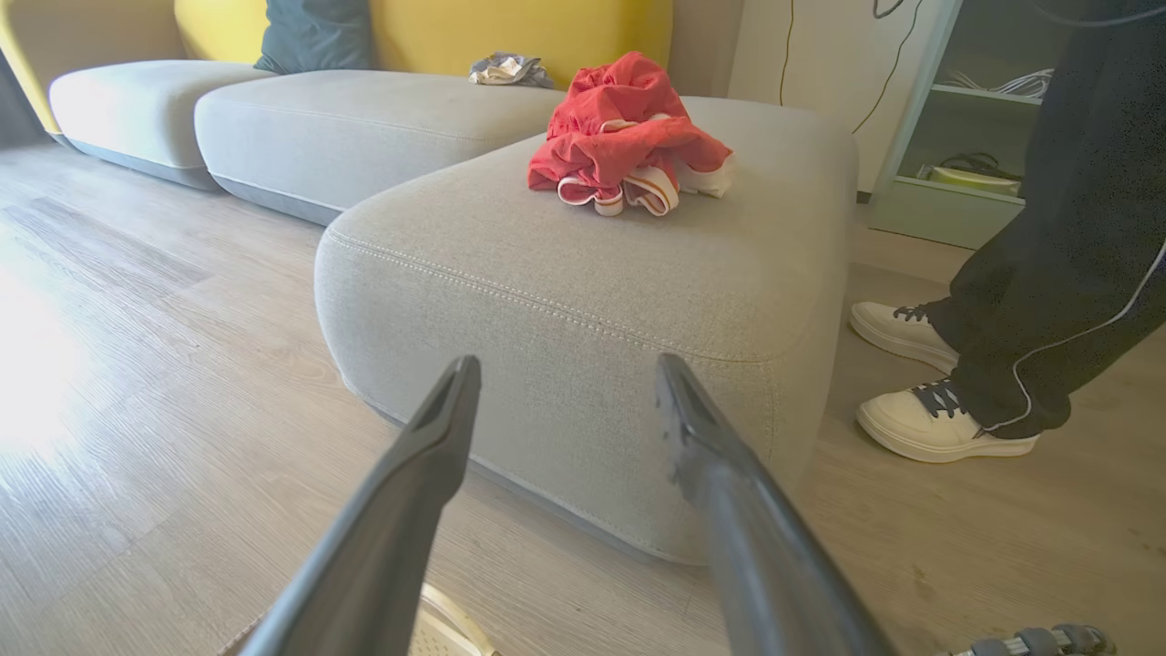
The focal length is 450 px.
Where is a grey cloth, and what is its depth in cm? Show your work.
Position in the image: (504, 69)
Endpoints: (471, 67), (546, 70)
Apparent size = √((546 − 471)² + (70 − 67)²) = 75 px
Real size ≈ 18.9 cm
Distance from the camera = focal length × real size / apparent size = 450 × 18.9 / 75 = 113.4 cm
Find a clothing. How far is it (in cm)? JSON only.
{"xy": [1054, 303], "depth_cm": 51.4}
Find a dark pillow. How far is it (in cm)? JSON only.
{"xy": [317, 37], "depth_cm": 138.9}
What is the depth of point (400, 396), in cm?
52.2
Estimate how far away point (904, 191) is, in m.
1.287
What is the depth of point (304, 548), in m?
0.523
